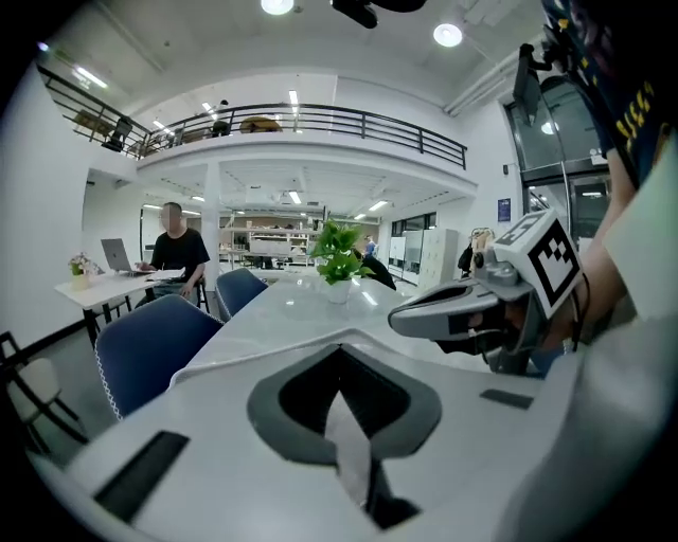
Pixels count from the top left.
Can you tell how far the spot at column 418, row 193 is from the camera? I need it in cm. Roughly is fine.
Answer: It's 401 centimeters away.
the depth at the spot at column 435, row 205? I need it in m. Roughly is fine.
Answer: Roughly 4.21 meters from the viewpoint.
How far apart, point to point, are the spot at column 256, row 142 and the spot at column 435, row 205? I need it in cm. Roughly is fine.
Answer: It comes to 479 centimeters.
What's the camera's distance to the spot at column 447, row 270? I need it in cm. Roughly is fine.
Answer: Looks like 355 centimeters.
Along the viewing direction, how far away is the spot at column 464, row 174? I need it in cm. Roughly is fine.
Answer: 264 centimeters, roughly.
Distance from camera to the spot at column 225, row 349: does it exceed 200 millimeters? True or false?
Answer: True
